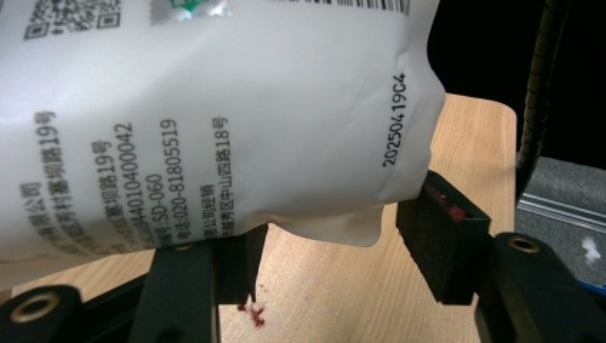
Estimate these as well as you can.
Q1. What's the depth to point x=229, y=77 in centimeters? Return JSON.
A1. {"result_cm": 5.5}

Q2. What's the depth to point x=533, y=192 in centimeters? Return JSON.
A2. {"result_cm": 107.7}

Q3. What's the depth to point x=273, y=56 in centimeters? Return JSON.
A3. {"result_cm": 5.7}

Q4. What's the depth to point x=355, y=309 in centimeters? Return JSON.
A4. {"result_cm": 15.9}

Q5. What's the depth to point x=449, y=125 in centimeters? Return JSON.
A5. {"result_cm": 28.4}

